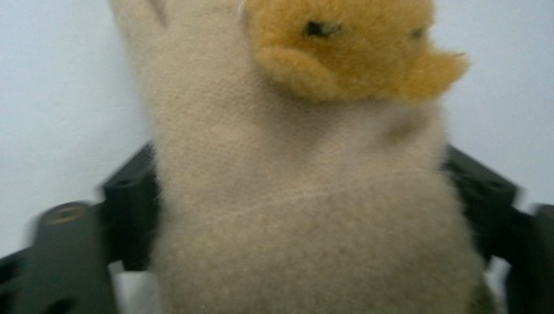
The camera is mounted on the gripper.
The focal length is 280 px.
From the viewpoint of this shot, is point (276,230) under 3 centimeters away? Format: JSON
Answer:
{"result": false}
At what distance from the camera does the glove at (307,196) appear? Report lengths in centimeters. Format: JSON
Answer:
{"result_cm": 6.8}
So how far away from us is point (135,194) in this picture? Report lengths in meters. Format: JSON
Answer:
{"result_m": 0.069}
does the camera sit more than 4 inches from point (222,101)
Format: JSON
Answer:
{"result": false}
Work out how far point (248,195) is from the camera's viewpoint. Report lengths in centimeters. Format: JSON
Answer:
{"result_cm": 6.9}
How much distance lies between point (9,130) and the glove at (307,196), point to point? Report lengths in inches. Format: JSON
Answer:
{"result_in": 4.7}
